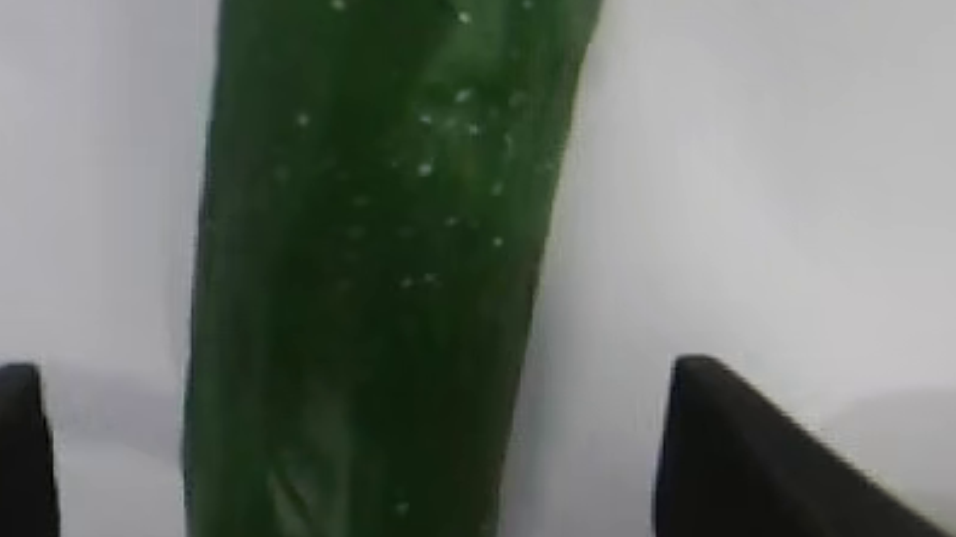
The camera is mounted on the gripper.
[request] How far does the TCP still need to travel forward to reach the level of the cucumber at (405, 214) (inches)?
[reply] About 0.8 in along the axis.
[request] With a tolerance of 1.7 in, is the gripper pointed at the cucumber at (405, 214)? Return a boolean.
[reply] True
